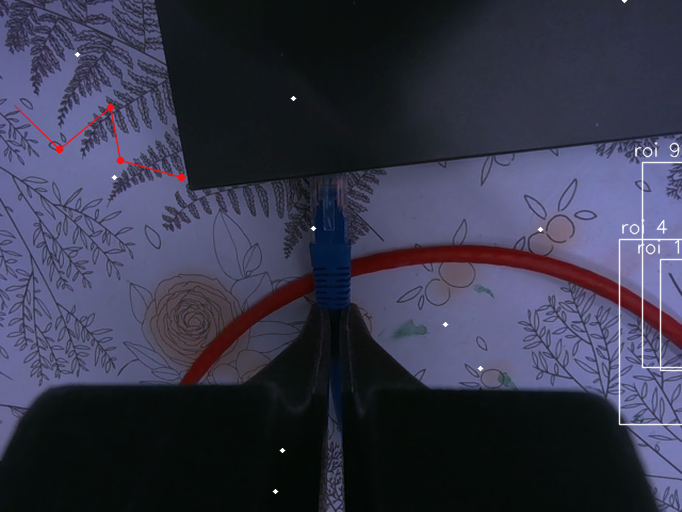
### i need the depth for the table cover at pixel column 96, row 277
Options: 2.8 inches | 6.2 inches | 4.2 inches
6.2 inches

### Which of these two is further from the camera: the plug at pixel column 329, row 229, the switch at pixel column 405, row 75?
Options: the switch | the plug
the plug

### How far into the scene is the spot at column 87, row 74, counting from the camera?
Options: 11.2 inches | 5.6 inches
5.6 inches

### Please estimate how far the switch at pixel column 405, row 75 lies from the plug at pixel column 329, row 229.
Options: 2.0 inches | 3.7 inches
2.0 inches

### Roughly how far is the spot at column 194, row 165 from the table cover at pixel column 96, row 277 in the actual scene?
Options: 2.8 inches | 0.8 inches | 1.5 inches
2.8 inches

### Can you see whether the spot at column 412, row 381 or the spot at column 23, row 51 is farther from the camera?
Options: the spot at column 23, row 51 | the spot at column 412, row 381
the spot at column 23, row 51

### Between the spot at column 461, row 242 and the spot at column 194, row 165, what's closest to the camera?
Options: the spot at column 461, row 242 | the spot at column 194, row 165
the spot at column 194, row 165

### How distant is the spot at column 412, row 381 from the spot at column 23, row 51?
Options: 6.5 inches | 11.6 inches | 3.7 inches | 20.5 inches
6.5 inches

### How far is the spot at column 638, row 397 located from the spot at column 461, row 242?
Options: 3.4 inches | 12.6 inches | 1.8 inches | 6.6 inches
3.4 inches

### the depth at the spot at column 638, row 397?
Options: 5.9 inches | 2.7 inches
5.9 inches

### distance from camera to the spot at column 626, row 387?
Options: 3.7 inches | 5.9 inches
5.9 inches

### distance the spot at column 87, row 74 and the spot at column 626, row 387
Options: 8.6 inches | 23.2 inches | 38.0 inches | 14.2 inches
8.6 inches

